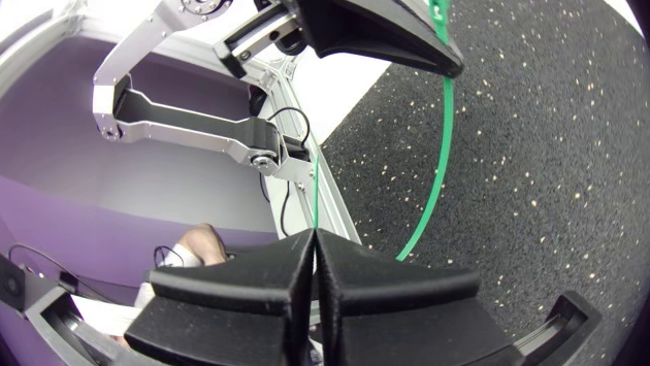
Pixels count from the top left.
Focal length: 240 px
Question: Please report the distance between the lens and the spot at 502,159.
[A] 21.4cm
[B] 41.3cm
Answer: [A] 21.4cm

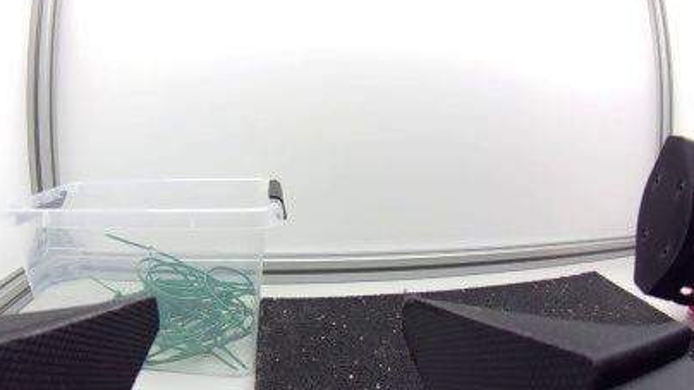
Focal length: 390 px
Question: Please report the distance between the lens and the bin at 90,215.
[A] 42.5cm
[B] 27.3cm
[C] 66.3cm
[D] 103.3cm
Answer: [B] 27.3cm

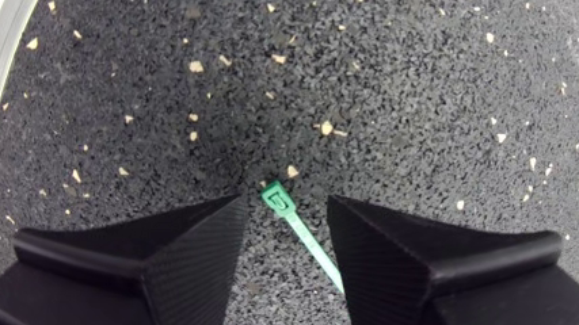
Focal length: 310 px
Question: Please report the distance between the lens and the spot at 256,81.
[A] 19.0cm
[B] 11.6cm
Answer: [B] 11.6cm

